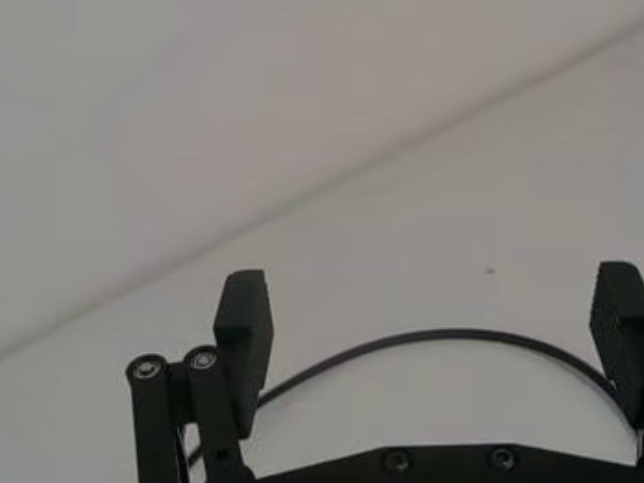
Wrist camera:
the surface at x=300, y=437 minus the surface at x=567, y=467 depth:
0.24 m
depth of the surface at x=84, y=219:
0.50 m
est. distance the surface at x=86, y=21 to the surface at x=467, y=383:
0.30 m
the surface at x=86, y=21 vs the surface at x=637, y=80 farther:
the surface at x=637, y=80
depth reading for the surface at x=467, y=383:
0.34 m
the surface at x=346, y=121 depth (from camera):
0.55 m
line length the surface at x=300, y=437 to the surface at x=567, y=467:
0.25 m
